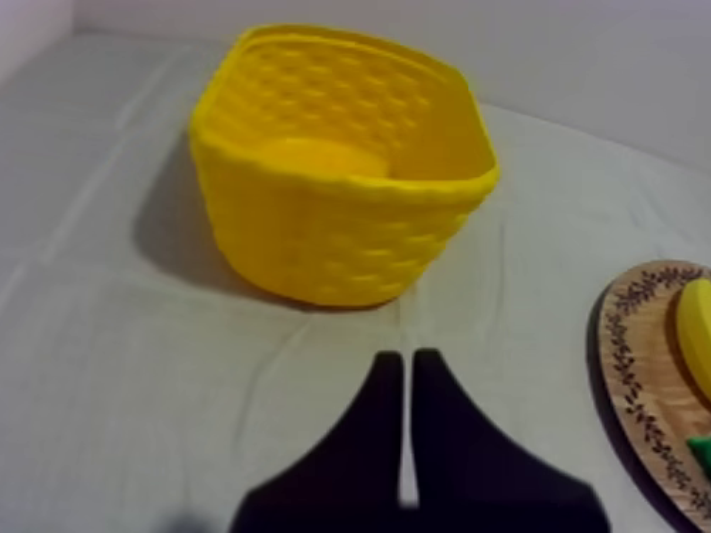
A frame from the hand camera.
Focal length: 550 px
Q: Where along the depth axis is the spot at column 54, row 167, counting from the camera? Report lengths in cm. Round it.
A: 43 cm
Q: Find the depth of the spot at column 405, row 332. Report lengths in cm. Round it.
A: 38 cm
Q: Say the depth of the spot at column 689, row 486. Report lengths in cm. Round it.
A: 30 cm
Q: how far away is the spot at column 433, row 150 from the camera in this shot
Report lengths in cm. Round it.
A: 45 cm
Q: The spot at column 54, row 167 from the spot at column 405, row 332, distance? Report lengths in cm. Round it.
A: 34 cm
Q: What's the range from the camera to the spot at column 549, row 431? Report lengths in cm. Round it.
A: 33 cm
